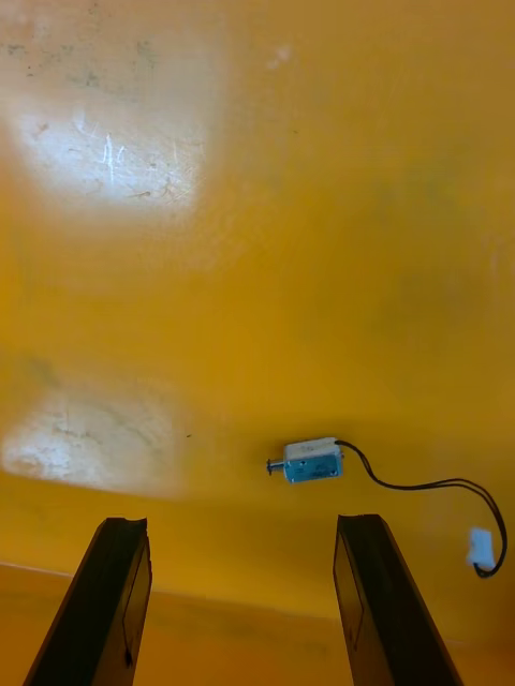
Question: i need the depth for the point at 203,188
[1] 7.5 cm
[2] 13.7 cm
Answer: [2]

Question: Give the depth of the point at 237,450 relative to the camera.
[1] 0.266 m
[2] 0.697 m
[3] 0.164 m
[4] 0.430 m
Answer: [3]

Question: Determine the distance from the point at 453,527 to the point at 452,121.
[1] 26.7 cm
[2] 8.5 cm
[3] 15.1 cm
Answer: [3]

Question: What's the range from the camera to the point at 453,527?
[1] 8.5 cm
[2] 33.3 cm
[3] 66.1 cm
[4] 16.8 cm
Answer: [4]

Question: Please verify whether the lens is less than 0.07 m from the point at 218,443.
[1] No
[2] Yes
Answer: [1]

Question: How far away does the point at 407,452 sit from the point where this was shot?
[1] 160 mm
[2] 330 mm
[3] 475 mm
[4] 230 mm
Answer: [1]

